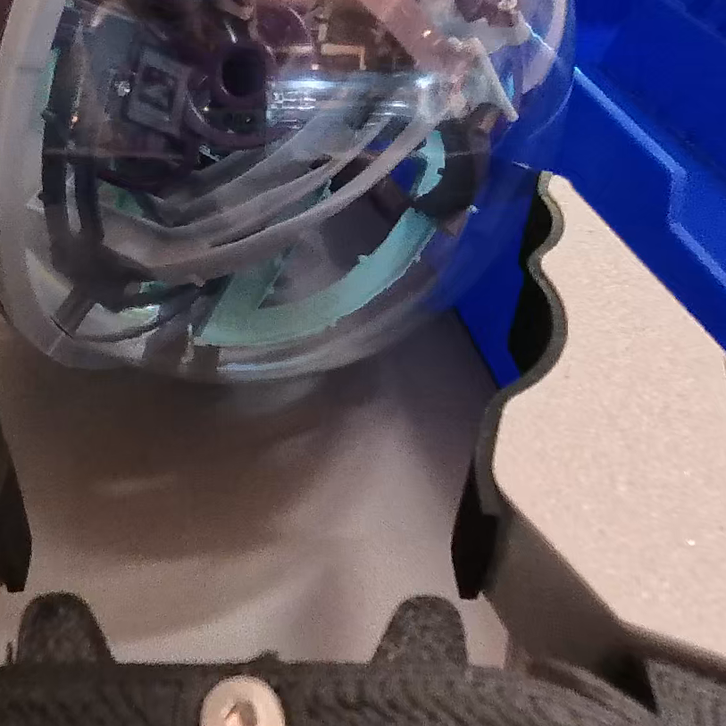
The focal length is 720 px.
Which of pixel (710, 171) and pixel (413, 607) is the camera farther from? Reply in plain English. -> That's pixel (710, 171).
Taking depth into account, what's the distance between pixel (84, 396) and pixel (413, 607)? Round it. Reply in plain English. -> Close to 6 in.
Roughly how far is pixel (591, 705) from pixel (285, 168) in the actual scene? Round it. Reply in plain English. -> About 3 in.
If I'm looking through this camera, how far away is pixel (12, 274)? Round it. Reply in plain English. -> Around 4 in.
Which one is closer up, pixel (591, 705) or pixel (84, 396)? Reply in plain English. -> pixel (591, 705)
Range to pixel (110, 579)? Round it. Reply in plain English. -> About 7 in.
Pixel (110, 579) to pixel (710, 171), how far? Round it. Reply in plain English. -> About 13 in.
